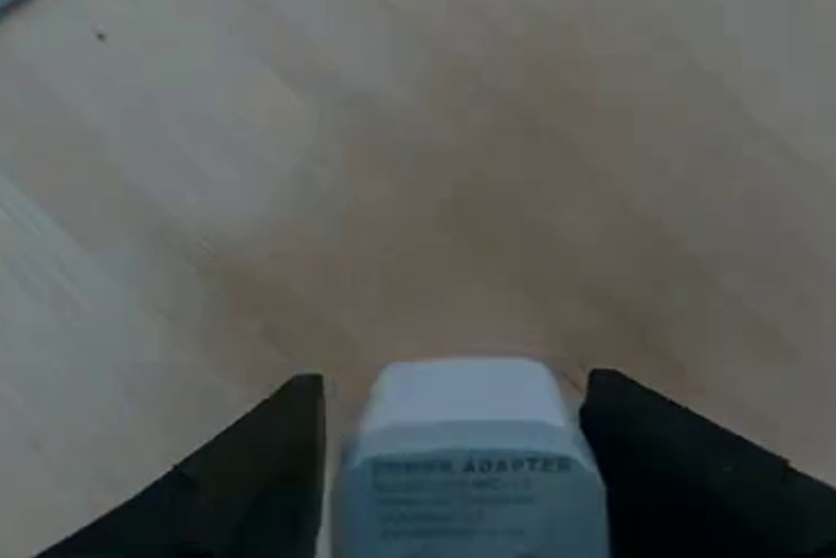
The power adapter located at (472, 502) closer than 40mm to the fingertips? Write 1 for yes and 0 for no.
1
